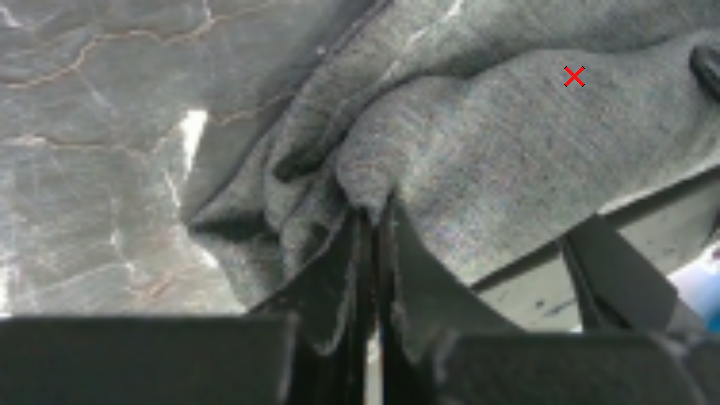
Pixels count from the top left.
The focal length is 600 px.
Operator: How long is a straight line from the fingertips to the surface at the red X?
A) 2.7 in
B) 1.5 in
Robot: A
